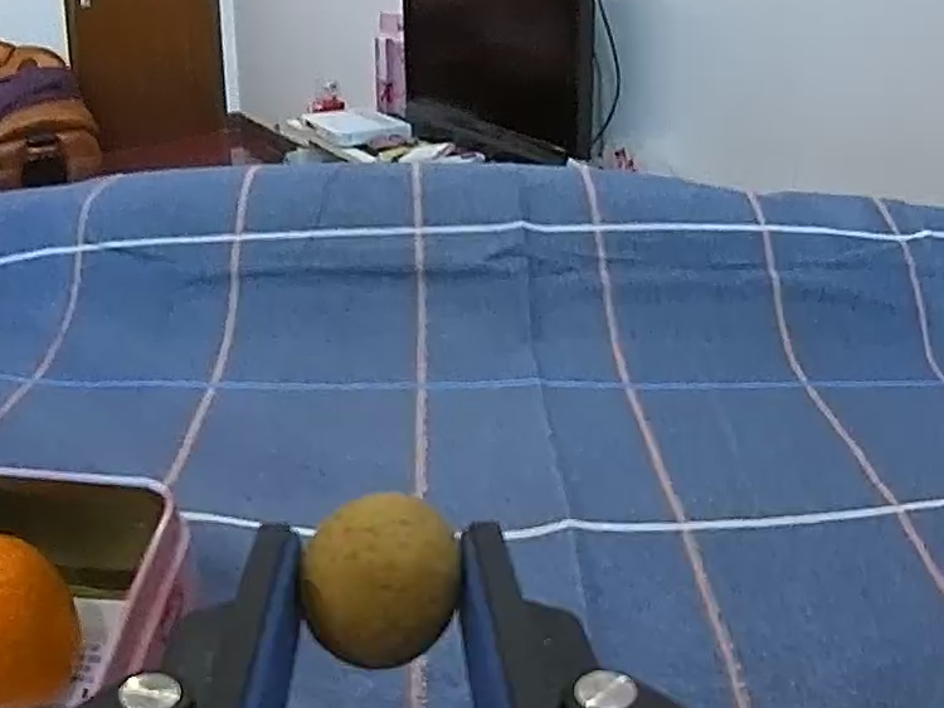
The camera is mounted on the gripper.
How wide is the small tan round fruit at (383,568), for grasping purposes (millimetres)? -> It measures about 23 millimetres.
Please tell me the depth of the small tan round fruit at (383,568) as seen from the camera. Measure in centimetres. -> It's about 10.5 centimetres away.
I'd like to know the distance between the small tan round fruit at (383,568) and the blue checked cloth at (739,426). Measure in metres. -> The distance is about 0.232 metres.
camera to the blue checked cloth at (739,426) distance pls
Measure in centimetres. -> 28.6 centimetres, roughly.
